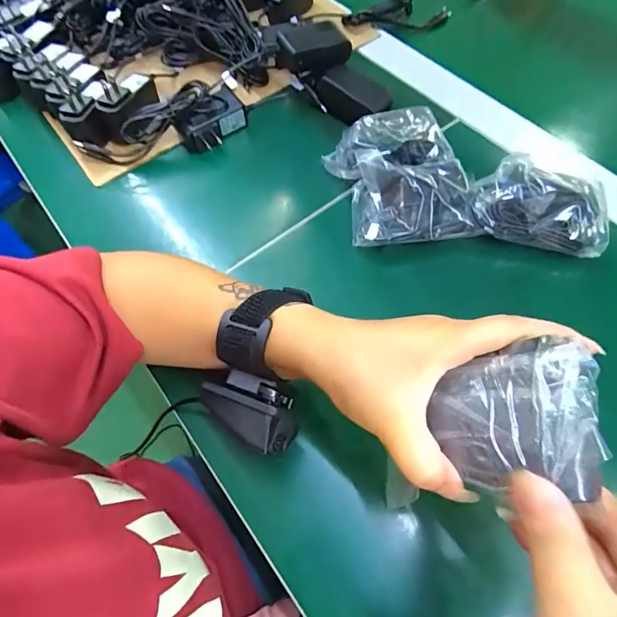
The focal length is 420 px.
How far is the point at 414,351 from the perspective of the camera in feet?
0.70

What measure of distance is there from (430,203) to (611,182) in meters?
0.18

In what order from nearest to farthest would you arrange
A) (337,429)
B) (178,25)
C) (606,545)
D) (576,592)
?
(576,592) < (606,545) < (337,429) < (178,25)

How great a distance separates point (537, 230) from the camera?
1.141ft

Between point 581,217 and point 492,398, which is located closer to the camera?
point 492,398

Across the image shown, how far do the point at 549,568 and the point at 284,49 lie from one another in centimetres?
46.4

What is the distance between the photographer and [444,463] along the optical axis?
196 mm

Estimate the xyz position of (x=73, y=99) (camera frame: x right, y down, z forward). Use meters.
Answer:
(-0.232, -0.206, 0.415)

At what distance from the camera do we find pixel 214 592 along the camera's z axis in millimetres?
271

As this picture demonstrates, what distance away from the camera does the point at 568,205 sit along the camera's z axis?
0.33 m

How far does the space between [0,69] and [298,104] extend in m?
0.34

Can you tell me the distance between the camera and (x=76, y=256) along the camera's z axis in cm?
27.2

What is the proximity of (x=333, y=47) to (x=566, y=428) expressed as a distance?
0.42 m

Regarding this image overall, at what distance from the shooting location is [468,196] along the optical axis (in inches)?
13.97

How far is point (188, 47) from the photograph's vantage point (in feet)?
1.63

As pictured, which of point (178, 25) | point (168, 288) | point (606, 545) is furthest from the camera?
point (178, 25)

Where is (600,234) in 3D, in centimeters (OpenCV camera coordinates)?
(23.5, -5.9, 33.9)

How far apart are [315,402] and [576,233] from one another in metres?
0.25

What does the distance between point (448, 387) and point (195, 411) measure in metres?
0.20

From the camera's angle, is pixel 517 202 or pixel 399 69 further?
pixel 399 69

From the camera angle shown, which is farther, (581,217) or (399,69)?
(399,69)

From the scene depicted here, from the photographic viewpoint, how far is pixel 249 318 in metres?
0.24

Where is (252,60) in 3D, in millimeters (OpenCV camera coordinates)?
(-59, -263, 446)
